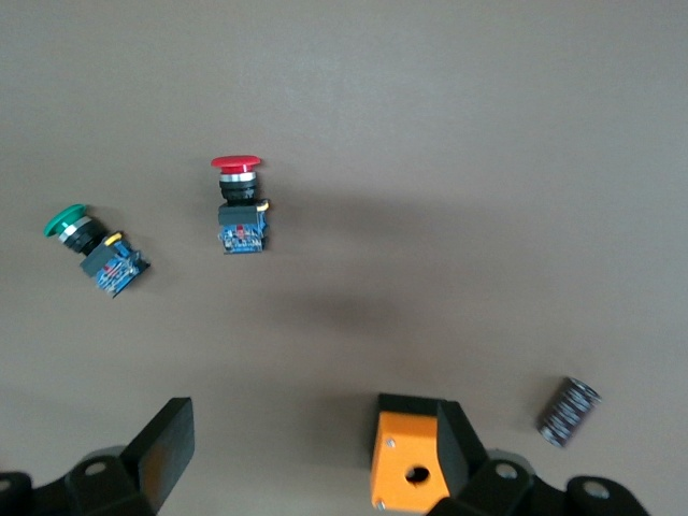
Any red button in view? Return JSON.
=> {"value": true}
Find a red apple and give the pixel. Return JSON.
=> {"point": null}
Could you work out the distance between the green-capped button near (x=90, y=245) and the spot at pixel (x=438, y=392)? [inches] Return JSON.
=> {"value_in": 13.6}
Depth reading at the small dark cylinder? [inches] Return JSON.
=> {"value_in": 15.4}
